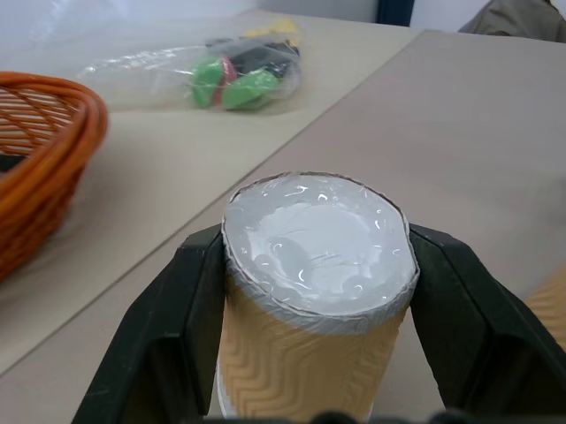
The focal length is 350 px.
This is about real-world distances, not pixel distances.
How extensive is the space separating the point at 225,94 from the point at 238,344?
1.087ft

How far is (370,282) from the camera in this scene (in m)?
0.081

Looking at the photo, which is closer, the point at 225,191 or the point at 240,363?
the point at 240,363

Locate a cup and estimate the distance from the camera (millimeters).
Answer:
(314, 291), 78 millimeters

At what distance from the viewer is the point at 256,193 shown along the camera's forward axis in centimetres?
10.3

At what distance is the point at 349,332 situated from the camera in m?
0.075

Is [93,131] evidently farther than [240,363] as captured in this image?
Yes

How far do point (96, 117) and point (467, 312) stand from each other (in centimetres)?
23.4

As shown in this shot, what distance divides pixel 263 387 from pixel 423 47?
0.609m

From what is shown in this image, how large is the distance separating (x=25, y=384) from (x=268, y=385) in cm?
13.9

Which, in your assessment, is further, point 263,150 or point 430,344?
point 263,150

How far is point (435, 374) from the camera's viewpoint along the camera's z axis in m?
0.077

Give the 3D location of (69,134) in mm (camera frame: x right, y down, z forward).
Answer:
(-121, -44, 195)

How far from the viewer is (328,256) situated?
87 millimetres

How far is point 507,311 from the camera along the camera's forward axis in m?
0.063

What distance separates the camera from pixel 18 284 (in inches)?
8.05

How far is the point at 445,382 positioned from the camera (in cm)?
7.3

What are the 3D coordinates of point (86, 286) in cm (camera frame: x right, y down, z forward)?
(-11.6, 4.3, 20.3)
